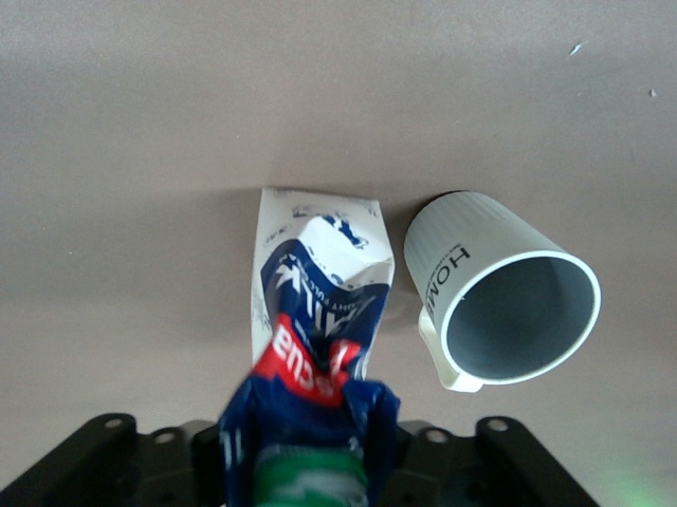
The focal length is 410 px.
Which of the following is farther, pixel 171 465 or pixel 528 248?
pixel 528 248

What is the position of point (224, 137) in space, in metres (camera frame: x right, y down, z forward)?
(-0.069, -0.071, 0.240)

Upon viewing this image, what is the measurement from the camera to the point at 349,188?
0.261 meters

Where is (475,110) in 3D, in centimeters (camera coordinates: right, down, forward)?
(8.0, -8.9, 24.6)

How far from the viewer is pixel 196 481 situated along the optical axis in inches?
3.69

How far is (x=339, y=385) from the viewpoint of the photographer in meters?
0.121

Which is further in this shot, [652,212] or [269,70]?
[652,212]

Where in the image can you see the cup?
[508,301]

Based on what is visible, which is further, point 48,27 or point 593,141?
point 593,141

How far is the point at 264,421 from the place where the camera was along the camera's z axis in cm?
10.8

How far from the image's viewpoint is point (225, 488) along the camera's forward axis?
0.282ft

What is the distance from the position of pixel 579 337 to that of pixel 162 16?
27.2cm

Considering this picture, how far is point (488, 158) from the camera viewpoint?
0.260m

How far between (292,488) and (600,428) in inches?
16.49

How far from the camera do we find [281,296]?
14.1cm

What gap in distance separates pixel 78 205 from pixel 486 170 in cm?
25.7

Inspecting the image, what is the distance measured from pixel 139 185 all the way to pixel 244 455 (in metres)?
0.203

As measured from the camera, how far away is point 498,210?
0.236 m
